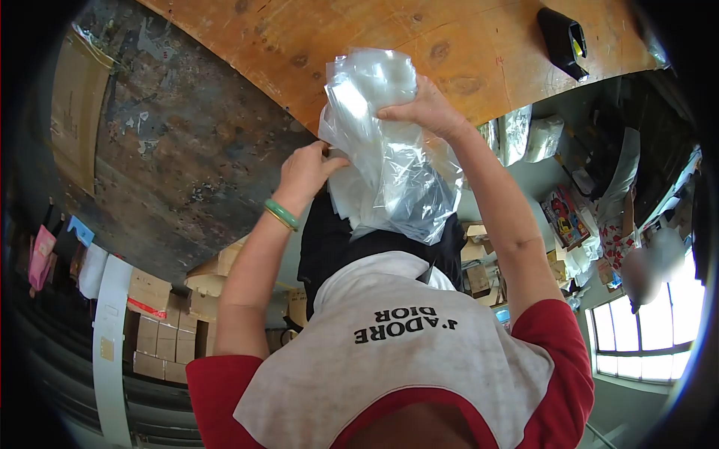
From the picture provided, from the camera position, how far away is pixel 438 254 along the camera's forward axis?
1.319 feet

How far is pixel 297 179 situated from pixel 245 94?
0.18 m

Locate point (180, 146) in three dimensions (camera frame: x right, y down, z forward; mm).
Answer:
(-377, -176, 364)

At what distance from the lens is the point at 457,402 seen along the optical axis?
0.358 feet

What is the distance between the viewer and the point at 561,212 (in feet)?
4.21

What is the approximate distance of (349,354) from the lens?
0.17 m

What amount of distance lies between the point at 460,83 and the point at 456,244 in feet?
0.99

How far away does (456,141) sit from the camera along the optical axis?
28.1 centimetres

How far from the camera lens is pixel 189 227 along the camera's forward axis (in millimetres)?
632

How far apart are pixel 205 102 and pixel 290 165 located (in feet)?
0.70

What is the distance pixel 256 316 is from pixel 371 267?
193 millimetres

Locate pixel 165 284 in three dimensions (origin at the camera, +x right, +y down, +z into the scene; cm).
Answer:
(-137.1, 40.6, 119.2)

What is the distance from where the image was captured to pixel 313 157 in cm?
34.0

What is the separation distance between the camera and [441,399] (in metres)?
0.11

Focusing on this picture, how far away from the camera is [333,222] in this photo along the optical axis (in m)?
0.48

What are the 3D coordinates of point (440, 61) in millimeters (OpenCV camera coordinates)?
(131, -262, 274)
